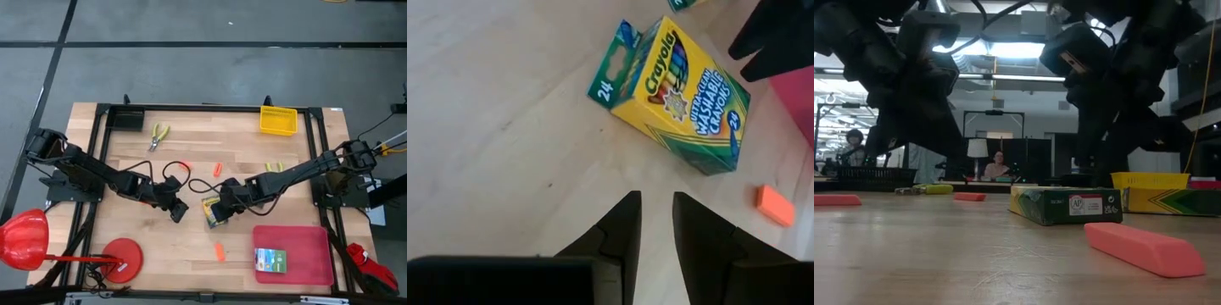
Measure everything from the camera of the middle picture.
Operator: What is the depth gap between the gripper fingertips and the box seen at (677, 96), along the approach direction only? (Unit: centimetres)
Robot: Counting only the direction the gripper points, the box seen at (677, 96) is ahead of the jaw tips by 8.6 cm.
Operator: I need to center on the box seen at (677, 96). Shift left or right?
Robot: With respect to the fingers, the box seen at (677, 96) is located on the right.
